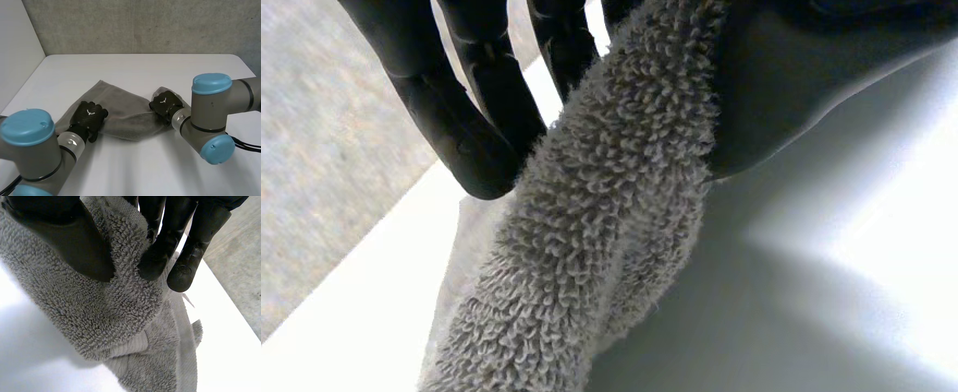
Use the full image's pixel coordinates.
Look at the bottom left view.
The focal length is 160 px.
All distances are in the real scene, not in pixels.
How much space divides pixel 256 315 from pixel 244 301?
0.054m

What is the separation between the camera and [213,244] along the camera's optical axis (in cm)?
58.3

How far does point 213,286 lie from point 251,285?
0.128 meters

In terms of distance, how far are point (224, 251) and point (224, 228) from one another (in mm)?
81

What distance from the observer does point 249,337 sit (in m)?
0.459

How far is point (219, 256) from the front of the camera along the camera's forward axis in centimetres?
57.3

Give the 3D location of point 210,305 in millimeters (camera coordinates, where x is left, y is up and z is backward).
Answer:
(-209, -32, -412)

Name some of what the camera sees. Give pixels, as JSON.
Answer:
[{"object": "towel", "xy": [102, 314]}]

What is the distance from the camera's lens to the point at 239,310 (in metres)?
0.543

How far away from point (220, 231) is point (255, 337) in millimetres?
367

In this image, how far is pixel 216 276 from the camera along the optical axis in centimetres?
58.5

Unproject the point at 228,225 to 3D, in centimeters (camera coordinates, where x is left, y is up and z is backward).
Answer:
(-34.2, 22.9, -54.4)

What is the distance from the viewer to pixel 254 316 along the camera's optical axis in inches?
20.34

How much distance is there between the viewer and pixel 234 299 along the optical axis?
55.1 cm

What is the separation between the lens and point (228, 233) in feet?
1.792
